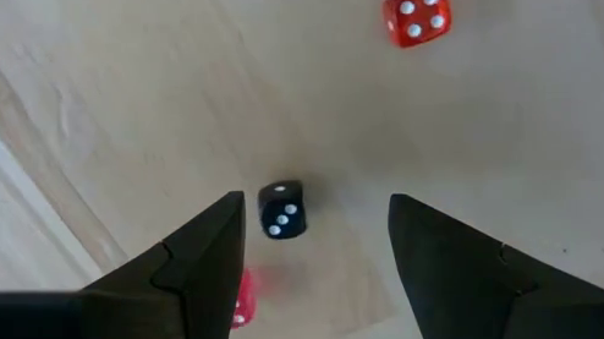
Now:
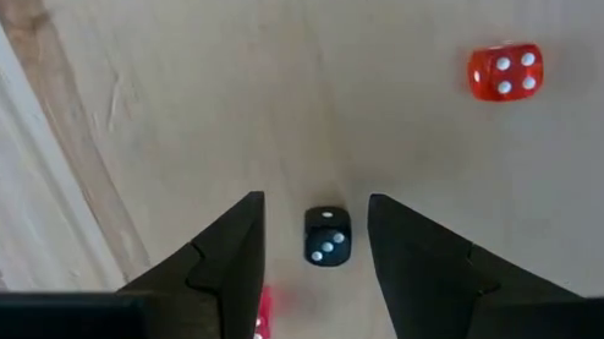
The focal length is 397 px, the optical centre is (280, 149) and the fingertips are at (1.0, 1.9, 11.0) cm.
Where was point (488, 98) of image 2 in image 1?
[404, 44]
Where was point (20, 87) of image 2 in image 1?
out of view
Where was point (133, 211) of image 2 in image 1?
[106, 218]
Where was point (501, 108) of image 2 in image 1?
[420, 50]
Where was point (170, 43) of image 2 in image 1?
[101, 55]
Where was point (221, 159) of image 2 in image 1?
[176, 155]
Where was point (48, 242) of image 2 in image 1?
[34, 261]
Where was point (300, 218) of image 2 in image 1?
[255, 196]
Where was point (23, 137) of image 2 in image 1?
out of view
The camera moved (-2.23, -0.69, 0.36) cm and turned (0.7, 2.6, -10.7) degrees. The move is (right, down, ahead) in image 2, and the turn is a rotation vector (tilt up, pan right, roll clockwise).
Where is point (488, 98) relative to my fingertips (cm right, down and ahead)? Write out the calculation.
Same point in image 1: (404, 44)
Lens distortion: small
Corrected for the turn = (404, 44) rotated by (-0.7, -2.6, 10.7) degrees = (401, 73)
Parallax in x = 401 - 488 = -87 px
Pixels from centre = 401 - 280 = 121 px
Depth = (focal length * move right - pixels from centre * move ahead) / parallax = (397 * (-2.23) - 121 * 0.36) / (-87) = (-885.31 - 43.56) / (-87) = -928.87 / (-87) = 10.7 cm
Right of the camera = (x - centre x) * depth / focal length = (488 - 280) * 10.7 / 397 = 5.6 cm
Down from the camera = (y - centre y) * depth / focal length = (98 - 149) * 10.7 / 397 = -1.4 cm
Offset = (right, down, depth) - fingertips = (5.6, -1.4, 10.7) - (1.0, 1.9, 11.0) = (4.6, -3.3, -0.3) cm
Would closing now pinch that exact spot? no
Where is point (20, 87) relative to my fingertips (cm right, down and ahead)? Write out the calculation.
Same point in image 1: out of view, so can't triangulate
Estimated depth ~ 12.3 cm
Right of the camera = (x - centre x) * depth / focal length = (20 - 280) * 12.3 / 397 = -8.1 cm
Down from the camera = (y - centre y) * depth / focal length = (87 - 149) * 12.3 / 397 = -1.9 cm
Offset = (right, down, depth) - fingertips = (-8.1, -1.9, 12.3) - (1.0, 1.9, 11.0) = (-9.1, -3.8, 1.3) cm
Would closing now pinch that exact spot? no
